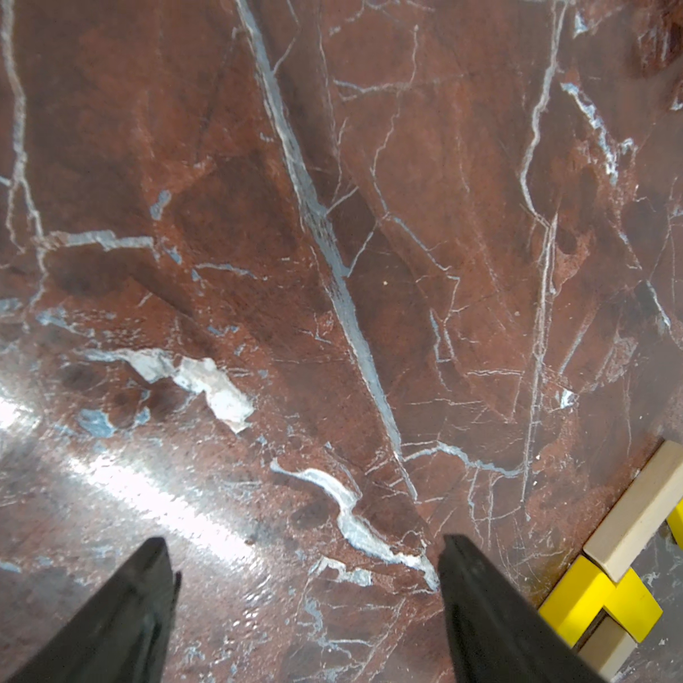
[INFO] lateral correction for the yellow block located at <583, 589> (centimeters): 17.3 right
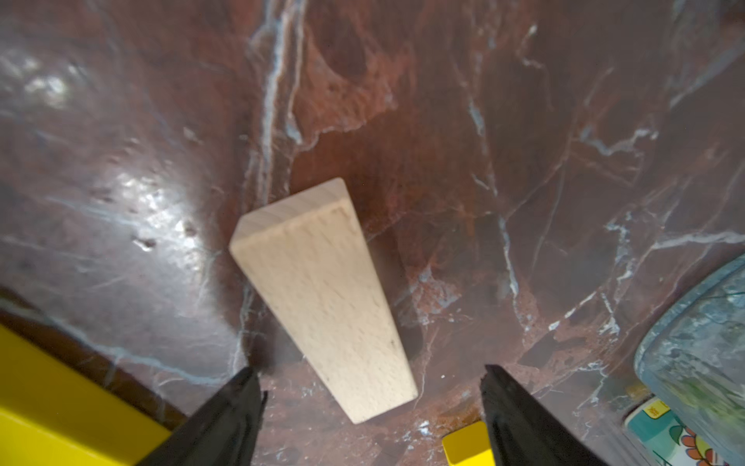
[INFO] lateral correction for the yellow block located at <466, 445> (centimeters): 5.8 right
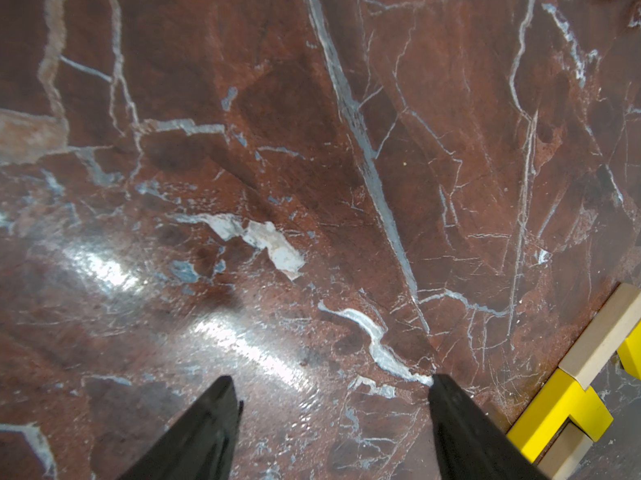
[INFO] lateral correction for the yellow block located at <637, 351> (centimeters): 28.4 right
